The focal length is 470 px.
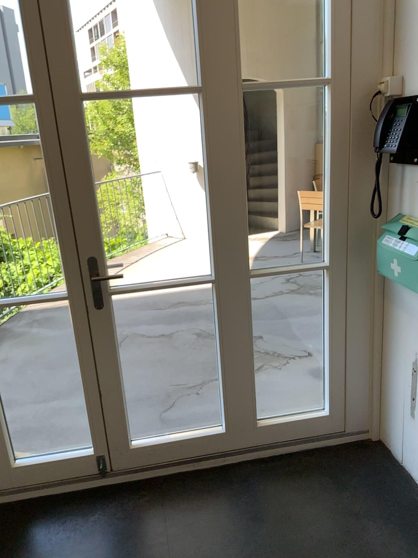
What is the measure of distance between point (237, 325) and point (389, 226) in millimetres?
802

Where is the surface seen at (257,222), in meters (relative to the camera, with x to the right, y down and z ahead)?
(0.44, -0.45, 4.19)

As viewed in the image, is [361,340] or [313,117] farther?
[313,117]

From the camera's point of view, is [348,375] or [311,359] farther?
[311,359]

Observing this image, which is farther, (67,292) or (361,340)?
(361,340)

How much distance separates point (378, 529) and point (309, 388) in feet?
3.38

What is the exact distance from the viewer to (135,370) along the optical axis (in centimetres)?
316

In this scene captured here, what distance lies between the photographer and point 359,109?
1.92 meters

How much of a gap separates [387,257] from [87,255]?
131cm

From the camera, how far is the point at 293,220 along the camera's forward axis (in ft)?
11.8

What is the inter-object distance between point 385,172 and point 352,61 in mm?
473

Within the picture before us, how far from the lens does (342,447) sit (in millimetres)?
2338

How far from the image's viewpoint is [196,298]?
4.43 metres

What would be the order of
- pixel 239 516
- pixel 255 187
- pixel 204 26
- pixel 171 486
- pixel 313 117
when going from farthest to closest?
pixel 255 187 → pixel 313 117 → pixel 171 486 → pixel 239 516 → pixel 204 26

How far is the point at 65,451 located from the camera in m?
2.39

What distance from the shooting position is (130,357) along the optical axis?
336 centimetres

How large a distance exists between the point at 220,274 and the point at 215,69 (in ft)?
2.72

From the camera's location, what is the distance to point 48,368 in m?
3.05

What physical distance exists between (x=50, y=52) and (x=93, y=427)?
160cm

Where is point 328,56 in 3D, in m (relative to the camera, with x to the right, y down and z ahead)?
(0.49, -0.88, 1.89)

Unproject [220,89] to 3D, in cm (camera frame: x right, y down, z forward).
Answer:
(5, -72, 182)

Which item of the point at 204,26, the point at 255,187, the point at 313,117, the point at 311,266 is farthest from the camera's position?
the point at 255,187

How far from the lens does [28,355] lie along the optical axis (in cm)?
310
